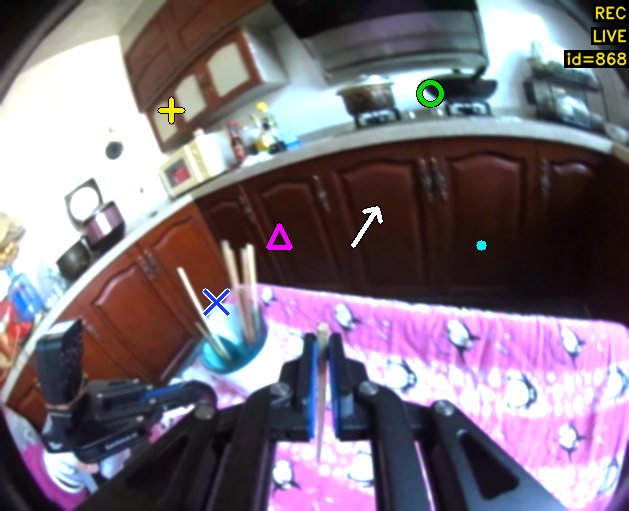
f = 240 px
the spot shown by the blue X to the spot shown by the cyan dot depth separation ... 64.3 centimetres
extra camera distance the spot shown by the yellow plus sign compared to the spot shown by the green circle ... 44.1 centimetres
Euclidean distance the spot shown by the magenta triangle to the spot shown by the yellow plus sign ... 124.8 centimetres
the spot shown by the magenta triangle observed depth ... 113.1 centimetres
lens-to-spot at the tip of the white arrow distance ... 84.8 centimetres
